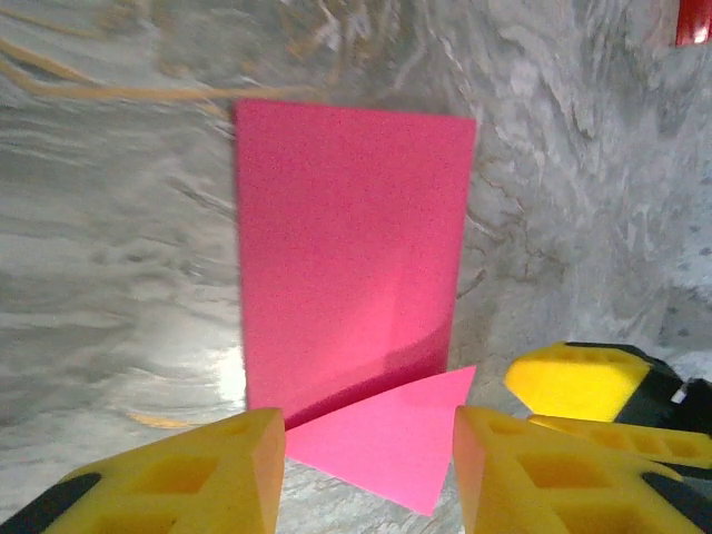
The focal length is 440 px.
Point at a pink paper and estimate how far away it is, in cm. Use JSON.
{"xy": [352, 195], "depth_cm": 13.4}
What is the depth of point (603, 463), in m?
0.07
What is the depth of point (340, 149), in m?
0.13
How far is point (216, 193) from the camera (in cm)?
10.5
